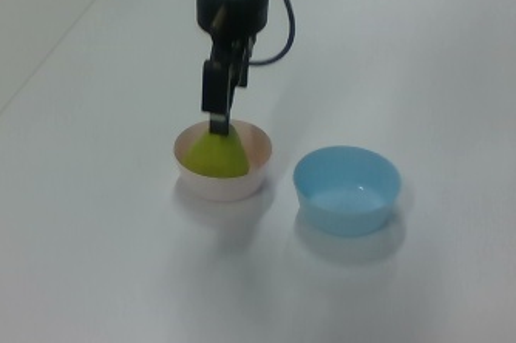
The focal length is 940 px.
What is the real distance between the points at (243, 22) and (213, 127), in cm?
12.5
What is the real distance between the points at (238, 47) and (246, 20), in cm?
4.7
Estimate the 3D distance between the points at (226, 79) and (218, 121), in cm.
6.7
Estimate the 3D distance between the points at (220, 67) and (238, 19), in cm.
5.1
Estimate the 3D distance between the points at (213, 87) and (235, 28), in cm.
6.3
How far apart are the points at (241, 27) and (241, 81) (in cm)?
14.4
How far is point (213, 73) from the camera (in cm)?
95.0
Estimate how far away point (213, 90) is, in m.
0.959
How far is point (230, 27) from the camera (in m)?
0.949
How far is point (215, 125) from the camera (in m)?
1.006
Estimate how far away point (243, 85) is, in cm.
108.7
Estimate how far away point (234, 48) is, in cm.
96.7
